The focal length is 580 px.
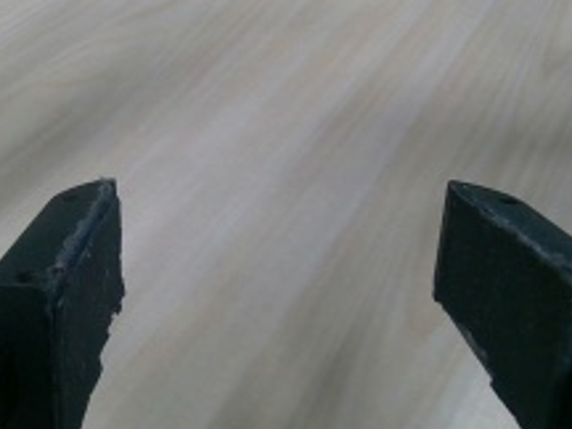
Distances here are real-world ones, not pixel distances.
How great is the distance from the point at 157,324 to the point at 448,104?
15.7 centimetres

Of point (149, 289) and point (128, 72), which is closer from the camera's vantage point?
point (149, 289)

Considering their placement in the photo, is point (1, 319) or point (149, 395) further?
point (149, 395)

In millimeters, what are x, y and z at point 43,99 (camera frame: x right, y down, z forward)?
(-106, -50, 240)

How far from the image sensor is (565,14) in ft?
1.000

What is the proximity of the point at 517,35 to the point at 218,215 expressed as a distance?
0.184m

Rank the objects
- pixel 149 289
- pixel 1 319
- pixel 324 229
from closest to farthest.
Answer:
pixel 1 319
pixel 149 289
pixel 324 229

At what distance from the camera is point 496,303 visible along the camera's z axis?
91 mm

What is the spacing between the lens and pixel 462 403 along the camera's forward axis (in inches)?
6.77

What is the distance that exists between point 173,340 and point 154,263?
0.096 feet

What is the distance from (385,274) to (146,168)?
0.097m

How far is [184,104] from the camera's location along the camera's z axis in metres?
0.243

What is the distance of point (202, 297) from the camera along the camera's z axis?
186mm

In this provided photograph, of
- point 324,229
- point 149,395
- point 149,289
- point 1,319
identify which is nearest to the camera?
point 1,319

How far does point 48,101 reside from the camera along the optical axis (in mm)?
239

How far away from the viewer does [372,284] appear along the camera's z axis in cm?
19.5

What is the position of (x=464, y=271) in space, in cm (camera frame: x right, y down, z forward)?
(2.9, 0.9, 10.0)

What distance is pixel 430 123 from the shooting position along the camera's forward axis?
246 mm

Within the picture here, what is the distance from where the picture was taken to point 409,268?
199 millimetres

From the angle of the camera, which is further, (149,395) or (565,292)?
(149,395)

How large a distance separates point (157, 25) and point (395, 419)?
210mm

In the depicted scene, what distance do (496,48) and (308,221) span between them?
14.4 cm

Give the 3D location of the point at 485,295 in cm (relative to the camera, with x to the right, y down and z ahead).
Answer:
(3.1, 1.2, 9.4)
